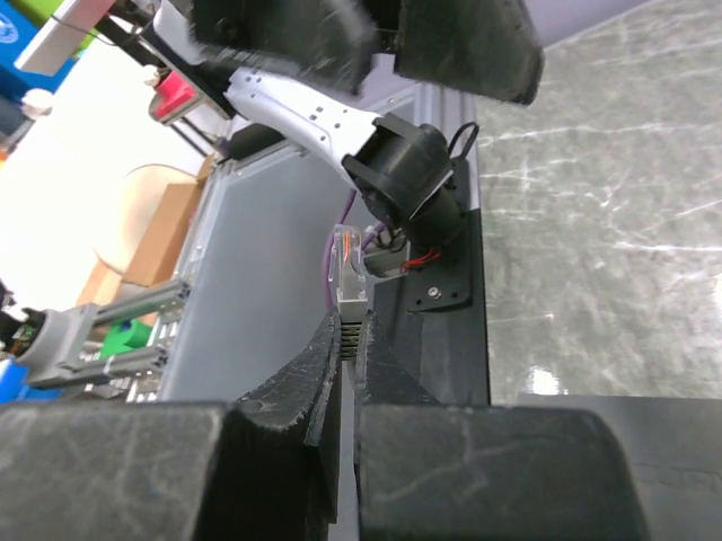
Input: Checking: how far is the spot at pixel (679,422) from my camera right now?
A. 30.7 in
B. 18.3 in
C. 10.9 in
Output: C
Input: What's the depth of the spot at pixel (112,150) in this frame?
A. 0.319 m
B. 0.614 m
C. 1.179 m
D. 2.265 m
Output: D
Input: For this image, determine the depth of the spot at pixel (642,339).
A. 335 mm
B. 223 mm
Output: A
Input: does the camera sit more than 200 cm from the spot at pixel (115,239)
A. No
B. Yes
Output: A
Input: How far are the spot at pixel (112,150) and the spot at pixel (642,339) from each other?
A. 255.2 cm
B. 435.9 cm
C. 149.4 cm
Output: A
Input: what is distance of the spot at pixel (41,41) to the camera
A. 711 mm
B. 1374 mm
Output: A
